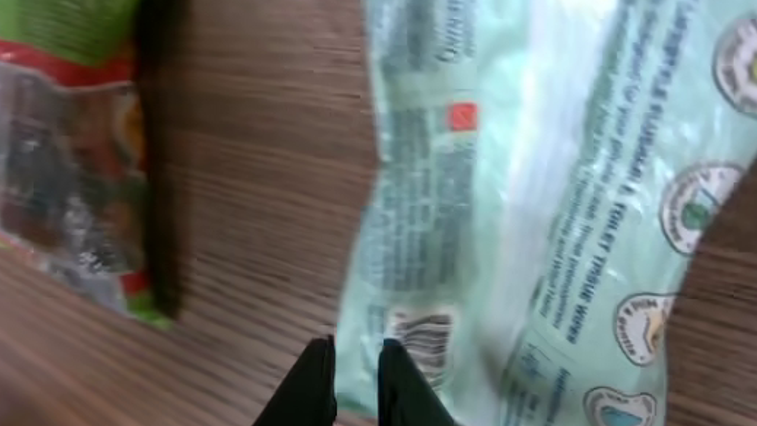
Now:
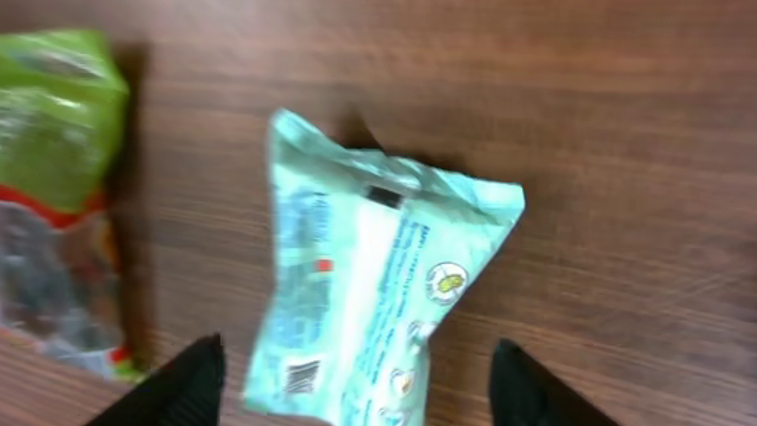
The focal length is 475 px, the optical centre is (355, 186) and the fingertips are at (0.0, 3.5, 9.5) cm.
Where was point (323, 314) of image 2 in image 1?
[459, 223]
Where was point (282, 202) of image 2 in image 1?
out of view
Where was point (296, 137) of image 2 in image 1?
out of view
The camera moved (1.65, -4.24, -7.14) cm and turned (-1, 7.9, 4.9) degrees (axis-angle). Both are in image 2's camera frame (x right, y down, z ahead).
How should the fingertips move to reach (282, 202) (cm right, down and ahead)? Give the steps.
In image 1: out of view, so can't triangulate
Depth ≈ 15.3 cm
Right of the camera = (x - centre x) · depth / focal length = (282 - 355) · 15.3 / 475 = -2.4 cm
Down from the camera = (y - centre y) · depth / focal length = (202 - 186) · 15.3 / 475 = 0.5 cm
Offset = (right, down, depth) - fingertips = (-2.4, 0.5, 15.3) - (0.0, 3.5, 9.5) = (-2.4, -3.0, 5.8) cm
Between the fingers? no
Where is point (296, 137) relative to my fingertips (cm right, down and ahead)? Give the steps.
In image 1: out of view, so can't triangulate
Depth ≈ 16.0 cm
Right of the camera = (x - centre x) · depth / focal length = (296 - 355) · 16.0 / 475 = -2.0 cm
Down from the camera = (y - centre y) · depth / focal length = (137 - 186) · 16.0 / 475 = -1.7 cm
Offset = (right, down, depth) - fingertips = (-2.0, -1.7, 16.0) - (0.0, 3.5, 9.5) = (-2.0, -5.2, 6.5) cm
Between the fingers? no
